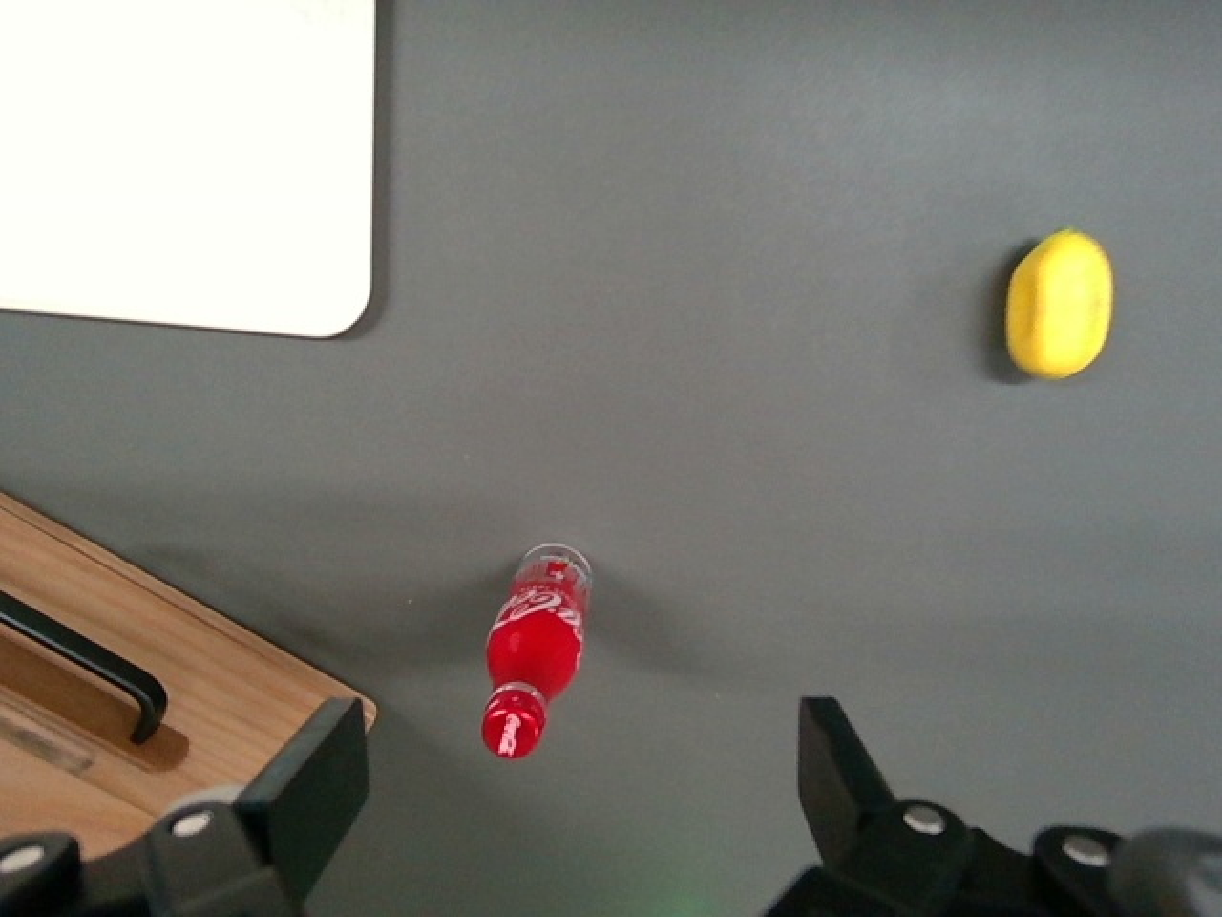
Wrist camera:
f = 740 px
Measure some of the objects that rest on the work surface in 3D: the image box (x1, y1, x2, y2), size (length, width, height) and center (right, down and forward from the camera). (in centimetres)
- red soda bottle: [483, 544, 592, 758]; [4.7, 3.9, 18.3]; [-3.9, 9.1, 41.4] cm
- yellow mango: [1006, 229, 1113, 378]; [8.2, 4.7, 4.7]; [26.4, -9.3, 43.8] cm

